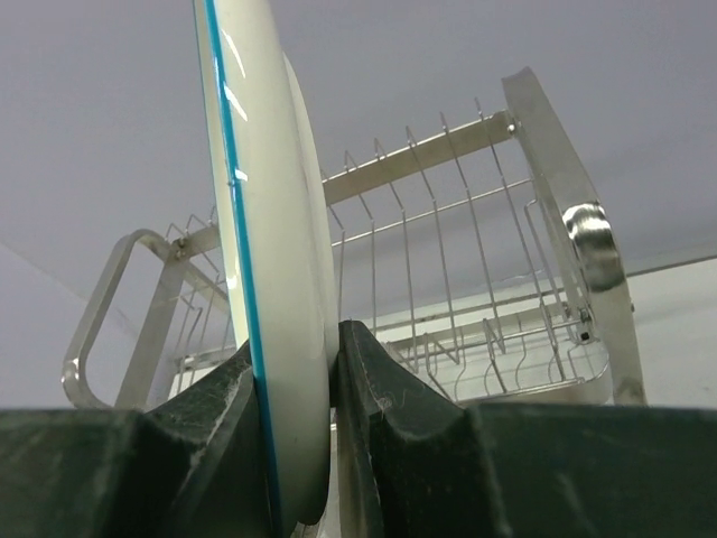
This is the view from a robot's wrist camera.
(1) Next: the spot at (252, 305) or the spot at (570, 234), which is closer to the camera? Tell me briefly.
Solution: The spot at (252, 305) is nearer.
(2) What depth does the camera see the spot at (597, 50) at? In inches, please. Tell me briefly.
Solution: It's roughly 19.2 inches from the lens.
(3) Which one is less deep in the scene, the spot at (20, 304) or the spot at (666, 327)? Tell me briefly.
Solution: the spot at (666, 327)
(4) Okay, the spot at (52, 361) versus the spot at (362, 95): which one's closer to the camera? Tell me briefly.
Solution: The spot at (362, 95).
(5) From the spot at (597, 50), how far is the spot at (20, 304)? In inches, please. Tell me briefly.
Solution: That's roughly 33.1 inches.
